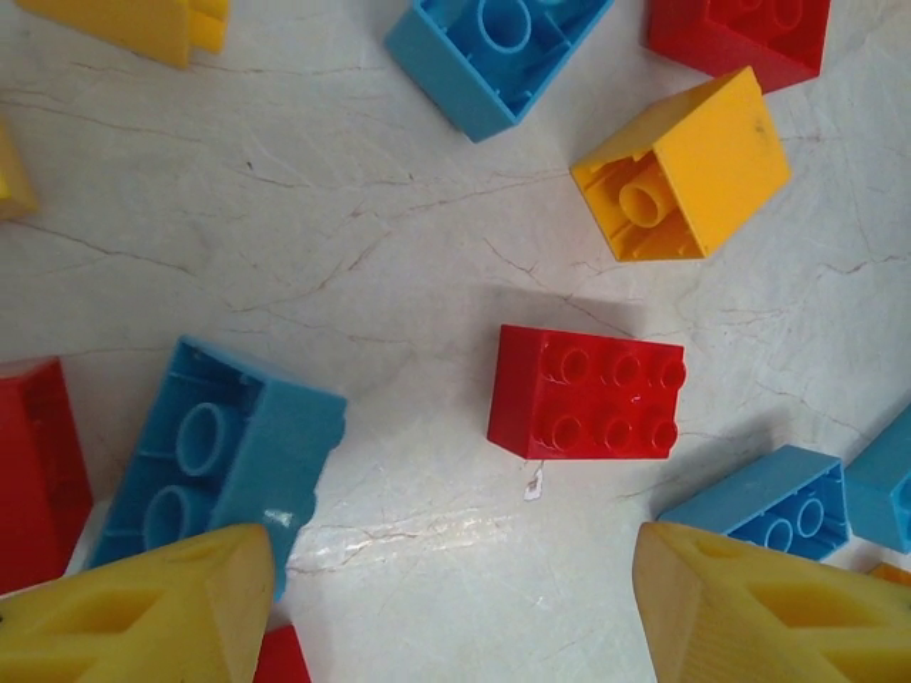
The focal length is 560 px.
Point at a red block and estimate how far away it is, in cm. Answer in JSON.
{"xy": [577, 397], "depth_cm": 13.8}
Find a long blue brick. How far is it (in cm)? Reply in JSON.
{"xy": [779, 504], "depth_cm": 17.9}
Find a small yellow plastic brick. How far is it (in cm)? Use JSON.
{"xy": [672, 185], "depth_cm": 12.9}
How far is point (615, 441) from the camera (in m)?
0.143
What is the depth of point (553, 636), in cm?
16.7
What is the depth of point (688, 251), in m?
0.140
